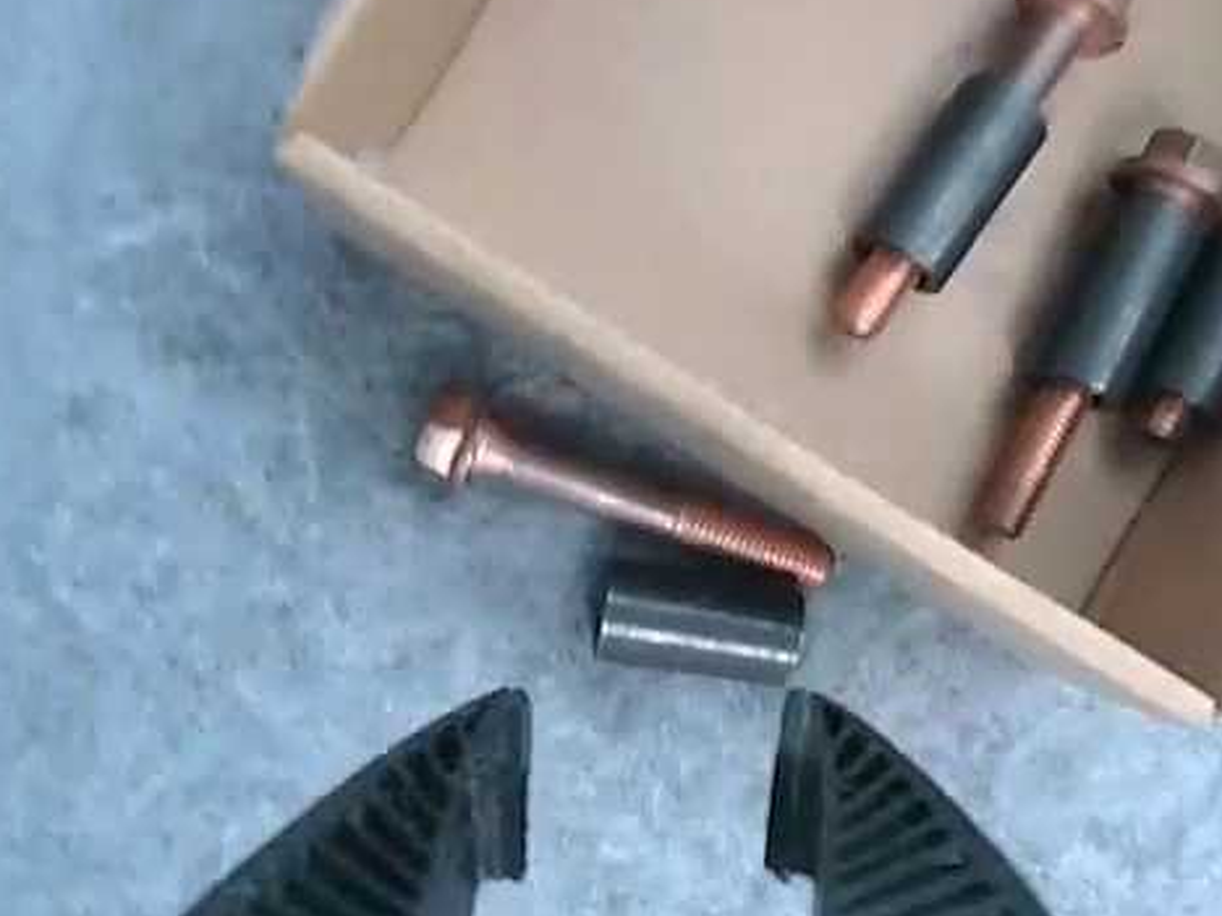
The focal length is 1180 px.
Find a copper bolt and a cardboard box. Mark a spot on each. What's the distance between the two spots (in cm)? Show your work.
Copper bolt: at (467, 443), depth ≈ 19.4 cm
Cardboard box: at (624, 137), depth ≈ 20.9 cm
Gap across the image ≈ 6.1 cm
Depth gap = 20.9 - 19.4 = 1.5 cm
Total distance = √(gap across the image² + depth gap²) = √(6.1² + 1.5²) = 6.3 cm
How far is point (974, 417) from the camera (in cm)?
21.5
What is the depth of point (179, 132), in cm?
20.3
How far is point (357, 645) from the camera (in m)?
0.207
